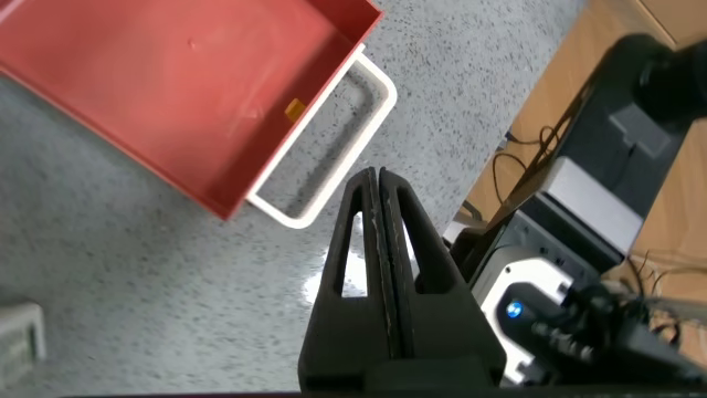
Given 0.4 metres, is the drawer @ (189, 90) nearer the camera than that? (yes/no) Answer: yes
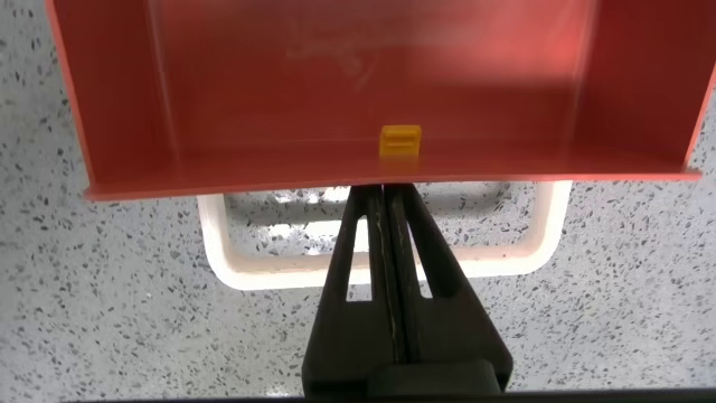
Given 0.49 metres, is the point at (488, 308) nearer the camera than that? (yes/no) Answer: yes
